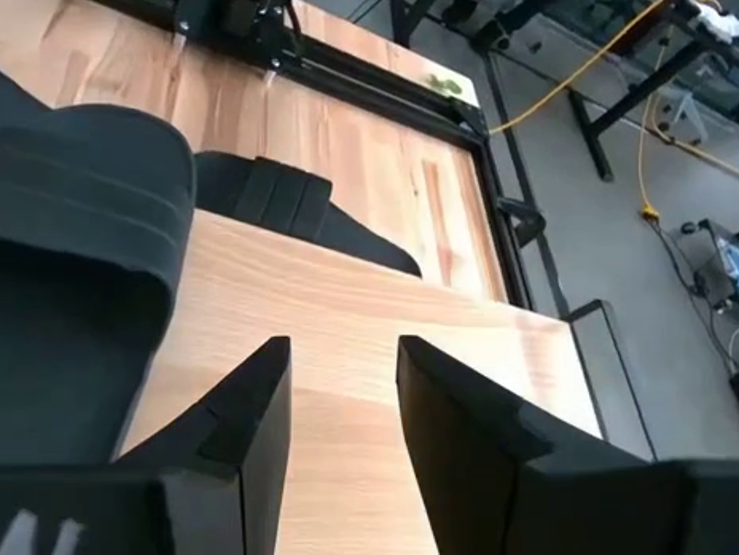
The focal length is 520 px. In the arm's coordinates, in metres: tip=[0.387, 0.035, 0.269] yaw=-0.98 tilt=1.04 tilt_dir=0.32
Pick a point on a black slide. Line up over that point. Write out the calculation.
Black slide: pixel (43, 190)
Where the gripper would land: (129, 538)
Error right in the picture ≈ -0.079 m
Error up in the picture ≈ 0.077 m
Picture right, in the arm's axes = (cos(yaw), sin(yaw)) = (cos(-0.98), sin(-0.98)) = (0.557, -0.830)
Picture up, in the arm's axes = (-sin(yaw), cos(yaw)) = (0.830, 0.557)
Move = error right × picture right + error up × picture up = -0.079 × (0.557, -0.830) + 0.077 × (0.830, 0.557) = (0.020, 0.108) m
Goal = tip + move = (0.387, 0.035) + (0.020, 0.108) = (0.407, 0.143) m
Length of the move = √(0.020² + 0.108²) = 0.110 m
Lined up before moving (within 0.02 m)? 0.110 ≥ 0.02, so no
